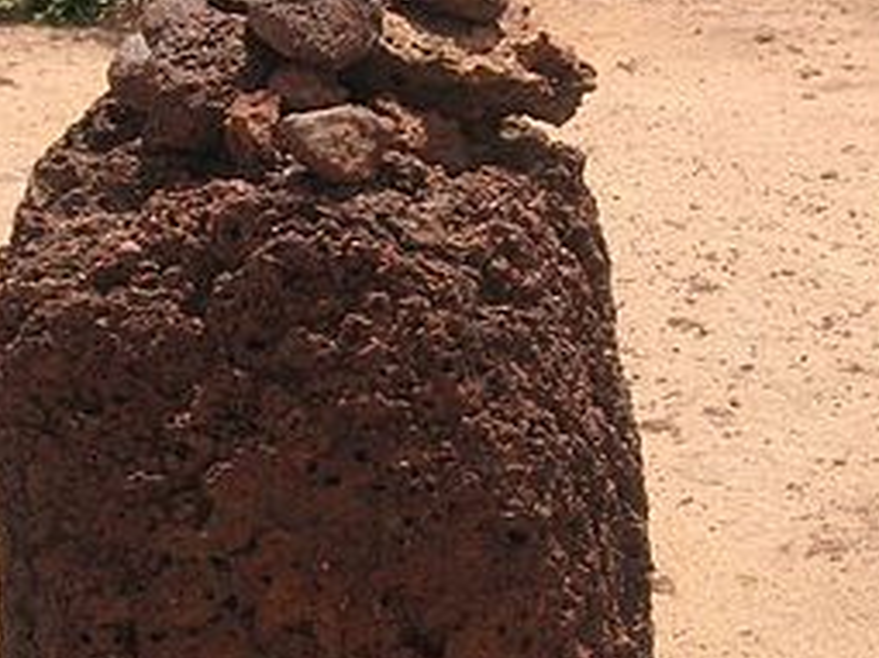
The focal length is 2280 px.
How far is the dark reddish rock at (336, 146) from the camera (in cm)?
219.3
